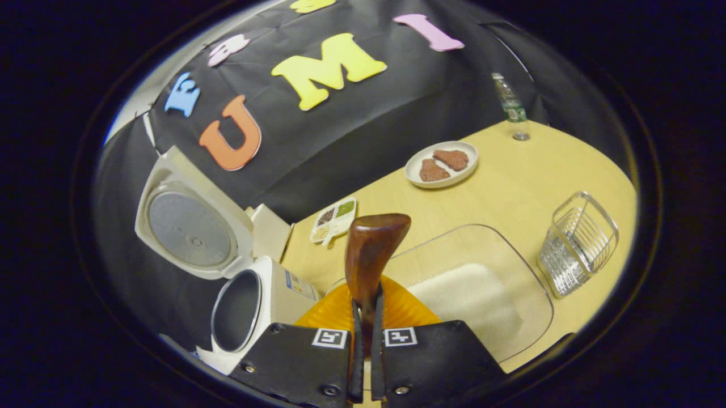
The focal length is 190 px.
Depth estimate for the surface at (360, 212), please. Maybe 504 mm.
Do you think the surface at (514, 215) or the wooden spoon located at (371, 255) is closer to the camera? The closer one is the wooden spoon located at (371, 255).
What's the distance from my viewpoint to the surface at (370, 105)? The surface at (370, 105) sits about 528 mm away.
Range to the surface at (302, 262)? About 459 mm.
closest to cam between the surface at (452, 207) and the surface at (478, 317)? Pretty sure it's the surface at (478, 317).
What depth would a depth sensor at the camera report for the surface at (444, 266)? Roughly 251 mm.
